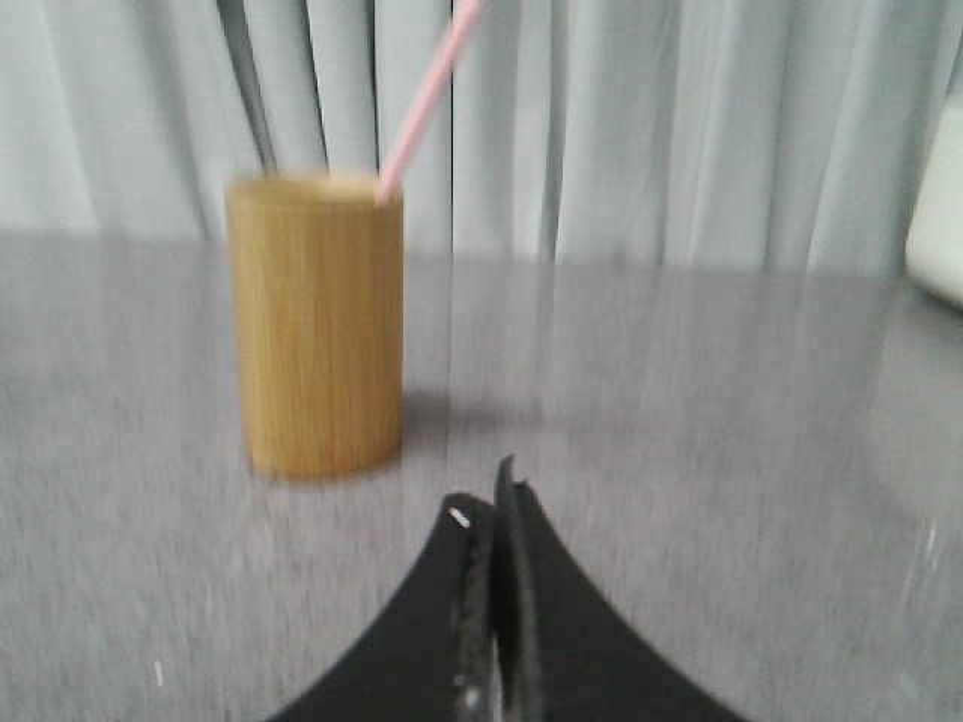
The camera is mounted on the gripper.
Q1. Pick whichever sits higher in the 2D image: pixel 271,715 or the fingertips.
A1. The fingertips are higher in the 2D image.

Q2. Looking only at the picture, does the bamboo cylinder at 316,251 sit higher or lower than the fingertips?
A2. In the picture, the bamboo cylinder at 316,251 appears higher than the fingertips.

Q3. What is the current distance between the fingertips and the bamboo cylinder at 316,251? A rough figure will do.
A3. The bamboo cylinder at 316,251 sits 23 cm from the gripper's fingertips.

